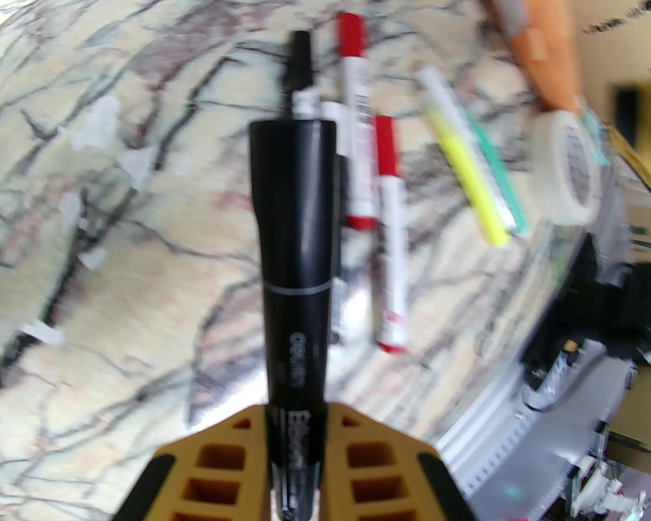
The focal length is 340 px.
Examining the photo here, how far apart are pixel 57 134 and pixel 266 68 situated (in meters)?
0.129

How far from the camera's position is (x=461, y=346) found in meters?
0.241

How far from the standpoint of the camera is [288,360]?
67 millimetres

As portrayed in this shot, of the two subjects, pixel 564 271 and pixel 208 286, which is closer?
pixel 208 286

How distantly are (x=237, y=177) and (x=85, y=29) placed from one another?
0.483 ft

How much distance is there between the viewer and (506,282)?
25.7 centimetres

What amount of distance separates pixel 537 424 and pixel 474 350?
0.202 m

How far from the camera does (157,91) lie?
6.05 inches

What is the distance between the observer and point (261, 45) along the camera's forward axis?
6.80 inches

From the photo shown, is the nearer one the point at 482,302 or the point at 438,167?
the point at 438,167

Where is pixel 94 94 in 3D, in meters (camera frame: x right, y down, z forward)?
(-0.128, -0.094, 0.139)

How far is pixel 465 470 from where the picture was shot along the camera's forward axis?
0.872ft

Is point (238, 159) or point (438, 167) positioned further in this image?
point (438, 167)

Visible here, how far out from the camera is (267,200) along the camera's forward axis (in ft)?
0.184

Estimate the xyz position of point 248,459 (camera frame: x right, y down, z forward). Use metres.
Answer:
(-0.015, 0.043, 0.062)

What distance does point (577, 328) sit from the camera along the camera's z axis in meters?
0.276

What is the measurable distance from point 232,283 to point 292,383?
4.60 inches
